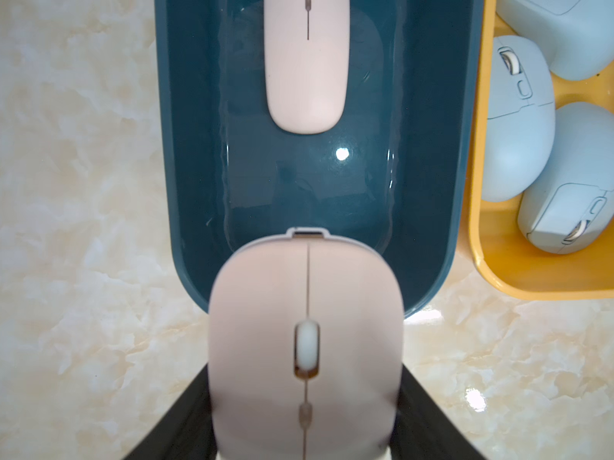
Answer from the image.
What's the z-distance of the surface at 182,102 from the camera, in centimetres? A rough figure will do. 14 centimetres.
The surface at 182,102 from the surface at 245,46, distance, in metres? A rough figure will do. 0.07 metres.
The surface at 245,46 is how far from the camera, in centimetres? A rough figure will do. 18 centimetres.
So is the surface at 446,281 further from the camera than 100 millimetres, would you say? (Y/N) Y.
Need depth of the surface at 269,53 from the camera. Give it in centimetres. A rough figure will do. 16 centimetres.
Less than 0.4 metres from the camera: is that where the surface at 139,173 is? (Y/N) Y.
